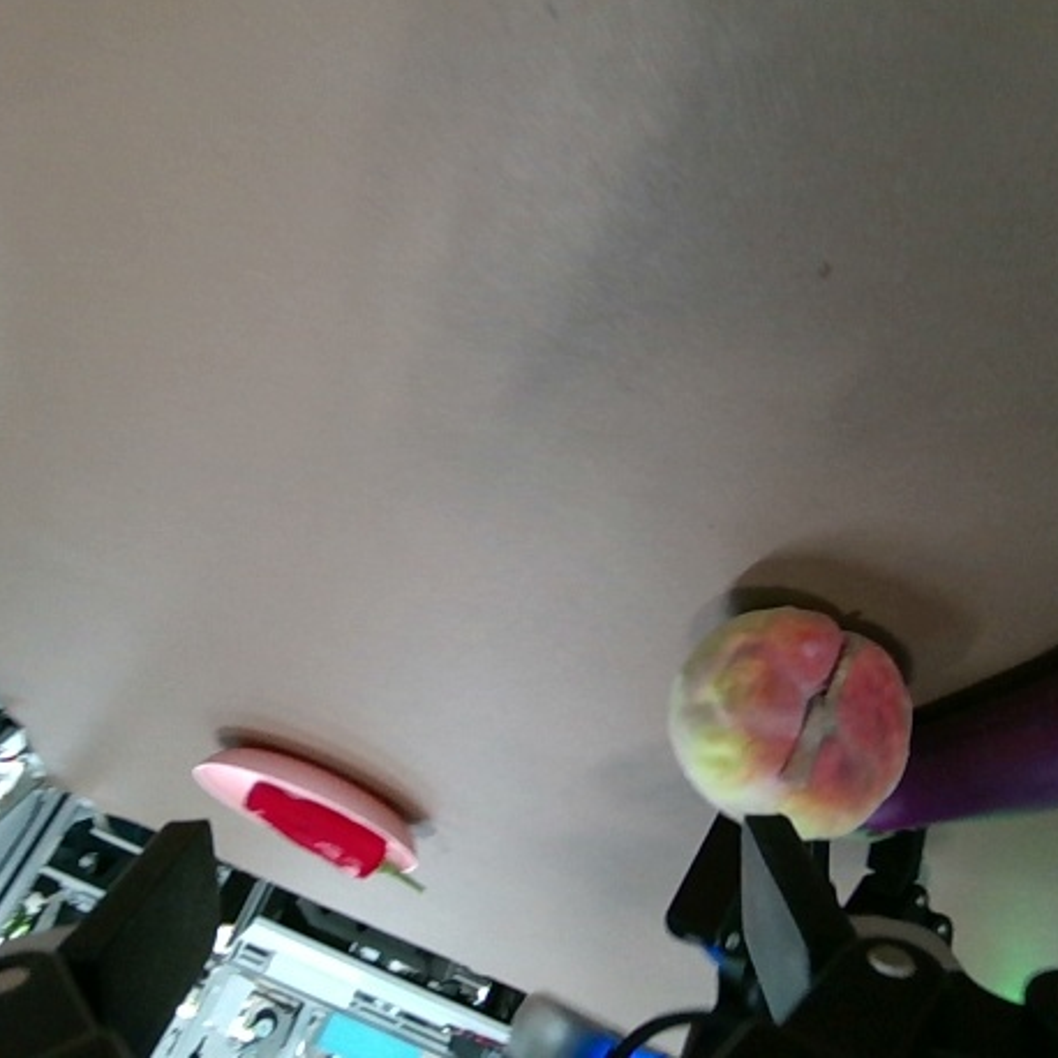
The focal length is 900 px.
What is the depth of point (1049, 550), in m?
0.252
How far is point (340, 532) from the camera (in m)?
0.385
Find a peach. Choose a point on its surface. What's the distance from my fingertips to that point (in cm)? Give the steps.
Where the fingertips would meet: at (480, 832), depth: about 16.4 cm
Peach: at (793, 712), depth: about 28.2 cm
Ahead = object depth - fingertip depth = 28.2 - 16.4 = 11.8 cm
Right of the fingertips: about 9.1 cm
Down from the fingertips: about 0.5 cm
Distance = sqrt(ahead^2 + right^2 + down^2) = sqrt(11.8^2 + 9.1^2 + 0.5^2) = 14.9 cm
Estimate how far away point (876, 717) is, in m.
0.285
